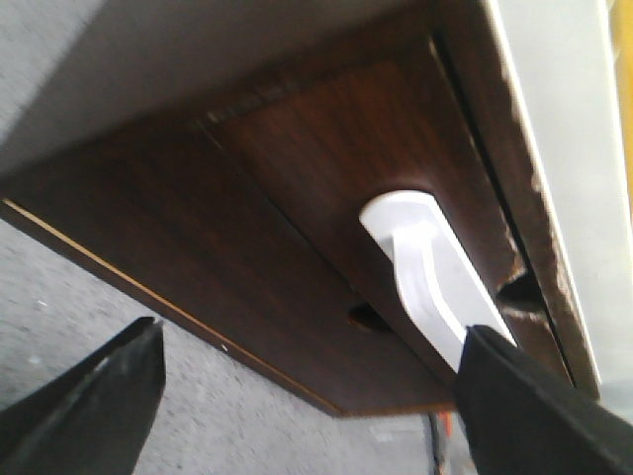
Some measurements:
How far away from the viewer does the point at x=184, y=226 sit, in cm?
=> Estimated at 21.2 cm.
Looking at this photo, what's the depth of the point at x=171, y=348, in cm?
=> Estimated at 28.7 cm.
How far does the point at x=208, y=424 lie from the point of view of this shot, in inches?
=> Approximately 11.8 in.
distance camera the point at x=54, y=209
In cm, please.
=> Roughly 21.0 cm.
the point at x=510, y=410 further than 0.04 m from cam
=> Yep
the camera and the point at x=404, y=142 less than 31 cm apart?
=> Yep
